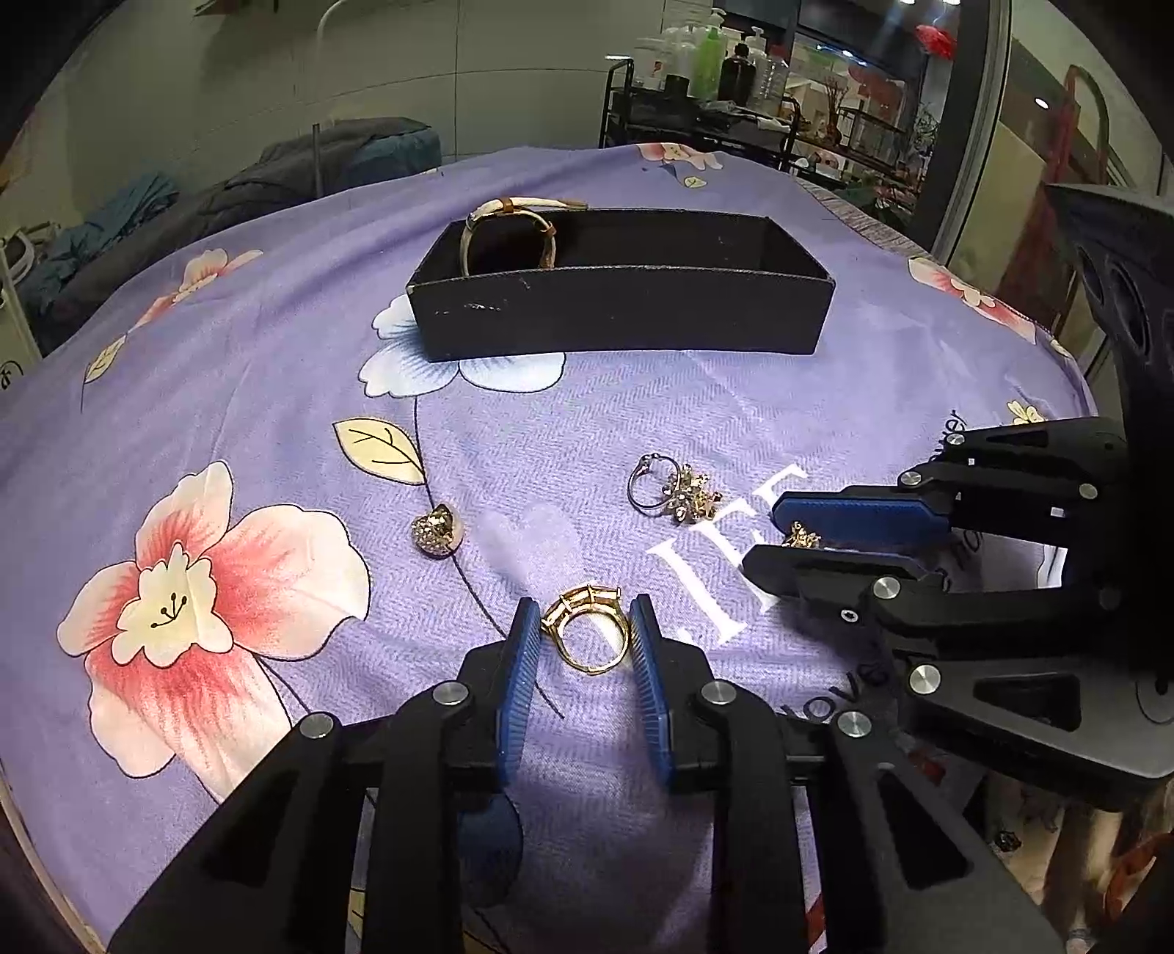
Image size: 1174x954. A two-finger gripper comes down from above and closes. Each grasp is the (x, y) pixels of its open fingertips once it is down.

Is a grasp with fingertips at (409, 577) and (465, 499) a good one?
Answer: No

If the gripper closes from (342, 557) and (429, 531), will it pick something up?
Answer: No

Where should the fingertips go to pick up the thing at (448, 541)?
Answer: [[387, 541], [489, 520]]

